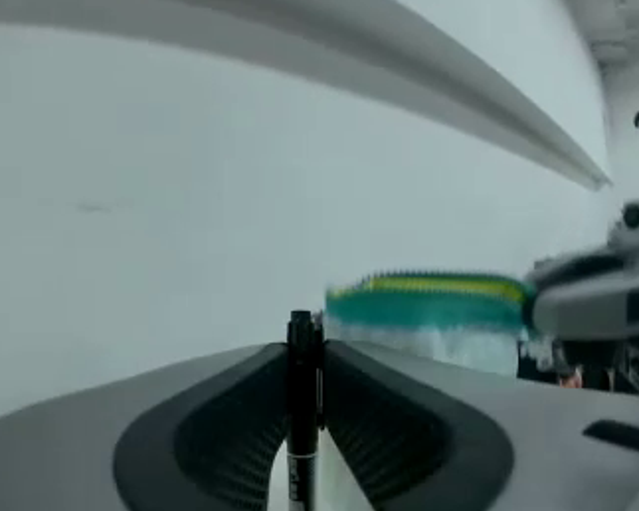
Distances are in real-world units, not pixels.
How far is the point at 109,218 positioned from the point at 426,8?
77.5 centimetres

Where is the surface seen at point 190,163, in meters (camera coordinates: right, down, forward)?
(-0.220, -0.152, 0.466)

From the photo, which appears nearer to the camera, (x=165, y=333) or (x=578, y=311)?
(x=578, y=311)

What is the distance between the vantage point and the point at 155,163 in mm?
434

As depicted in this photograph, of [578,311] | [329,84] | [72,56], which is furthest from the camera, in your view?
[329,84]

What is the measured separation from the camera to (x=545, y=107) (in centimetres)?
98.9

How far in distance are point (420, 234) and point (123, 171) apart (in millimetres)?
724

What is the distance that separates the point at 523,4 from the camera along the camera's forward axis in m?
0.888

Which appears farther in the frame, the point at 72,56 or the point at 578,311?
the point at 72,56

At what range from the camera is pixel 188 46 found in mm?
418

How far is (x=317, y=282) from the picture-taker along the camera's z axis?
2.116 ft

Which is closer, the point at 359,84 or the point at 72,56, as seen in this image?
the point at 72,56

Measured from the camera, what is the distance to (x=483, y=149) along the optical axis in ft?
3.262

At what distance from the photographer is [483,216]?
1025mm

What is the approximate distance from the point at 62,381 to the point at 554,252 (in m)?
2.275

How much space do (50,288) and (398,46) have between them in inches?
35.89

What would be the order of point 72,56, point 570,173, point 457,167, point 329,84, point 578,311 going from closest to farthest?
1. point 578,311
2. point 72,56
3. point 329,84
4. point 457,167
5. point 570,173

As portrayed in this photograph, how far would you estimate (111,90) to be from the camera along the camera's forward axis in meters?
0.369

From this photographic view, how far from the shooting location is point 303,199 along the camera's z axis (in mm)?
599

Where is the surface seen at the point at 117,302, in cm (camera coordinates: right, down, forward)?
(-32.5, 8.6, 43.7)

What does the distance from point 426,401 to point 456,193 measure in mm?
959

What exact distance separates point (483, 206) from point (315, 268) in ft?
2.452

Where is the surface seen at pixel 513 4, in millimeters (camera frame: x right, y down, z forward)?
(802, -959, 821)
